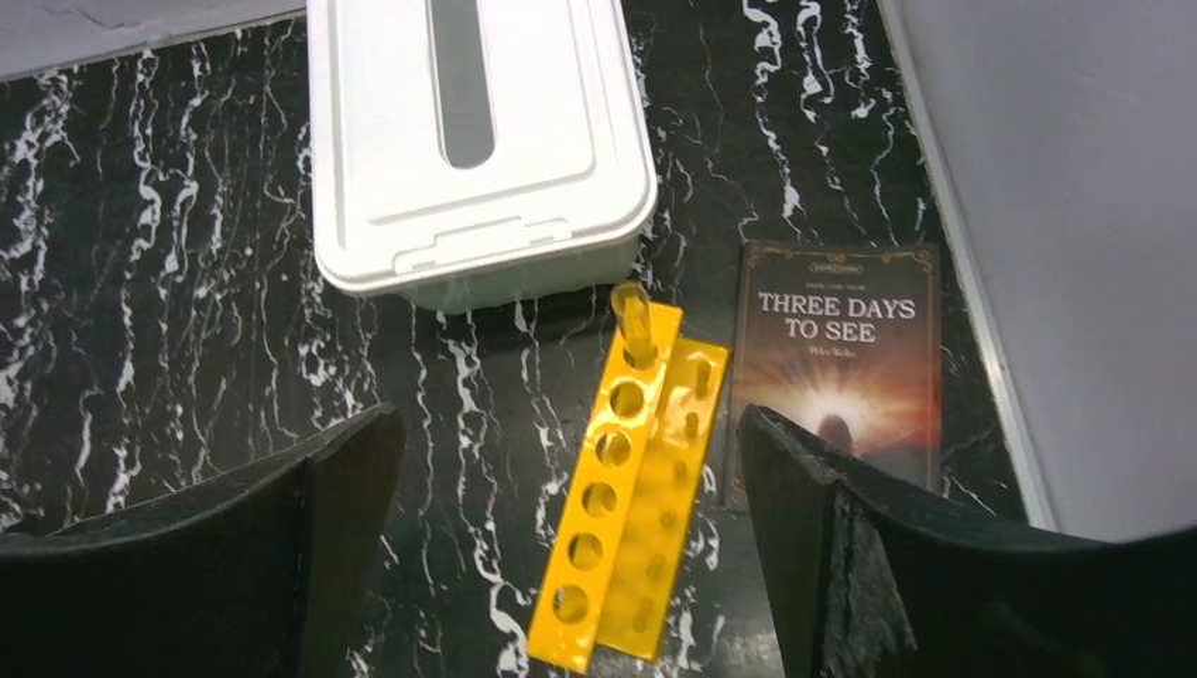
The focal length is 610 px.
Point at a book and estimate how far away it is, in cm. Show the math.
Position in the image: (837, 314)
Endpoints: (731, 377), (940, 377)
Size in pixels = 940 - 731 = 209 px
Actual size ≈ 14.5 cm
Distance = focal length * actual size / size in pixels = 610 * 14.5 / 209 = 42.3 cm
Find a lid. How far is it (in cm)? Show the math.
Position in the image: (484, 163)
Endpoints: (313, 146), (646, 138)
Size in pixels = sqrt((646 - 313)^2 + (146 - 138)^2) = 333 px
Actual size ≈ 21.5 cm
Distance = focal length * actual size / size in pixels = 610 * 21.5 / 333 = 39.4 cm
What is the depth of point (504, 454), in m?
0.484
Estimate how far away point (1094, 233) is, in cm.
35.9
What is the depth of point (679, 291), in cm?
49.5
